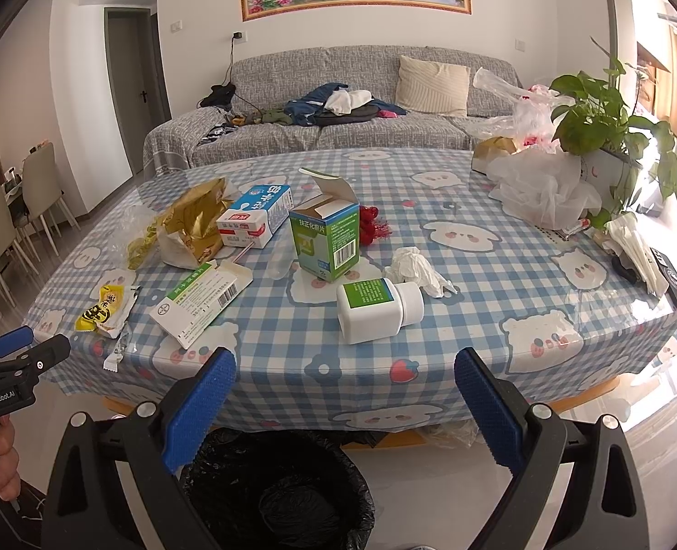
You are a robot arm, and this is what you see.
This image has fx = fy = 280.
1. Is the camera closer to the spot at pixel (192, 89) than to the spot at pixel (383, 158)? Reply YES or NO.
NO
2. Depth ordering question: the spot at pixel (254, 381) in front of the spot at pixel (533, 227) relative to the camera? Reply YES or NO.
YES
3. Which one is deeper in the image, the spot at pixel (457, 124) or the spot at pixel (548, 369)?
the spot at pixel (457, 124)
